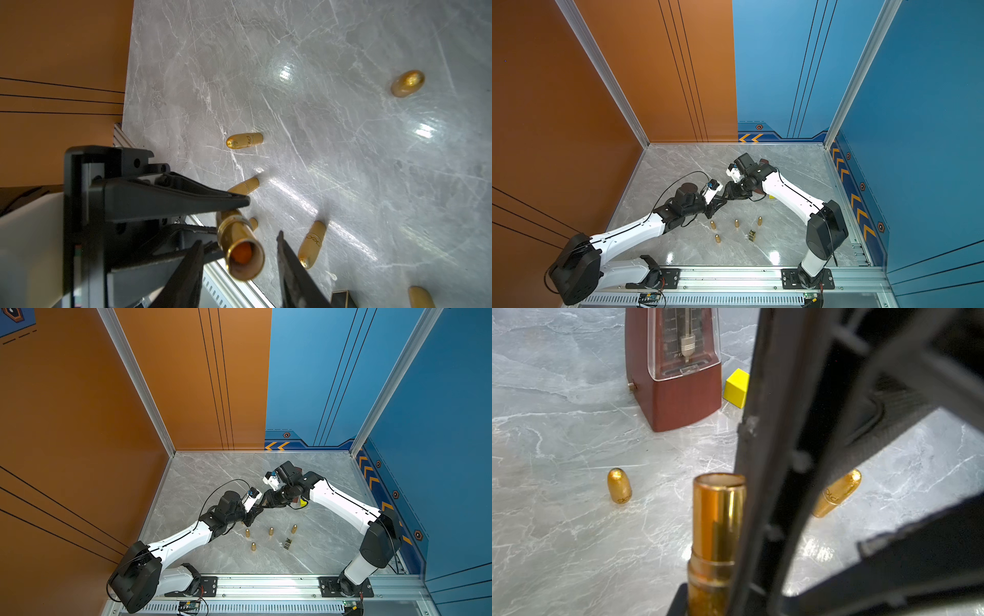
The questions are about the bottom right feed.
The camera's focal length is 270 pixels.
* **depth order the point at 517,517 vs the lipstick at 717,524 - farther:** point at 517,517
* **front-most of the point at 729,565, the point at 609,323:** point at 729,565
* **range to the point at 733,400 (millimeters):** 340
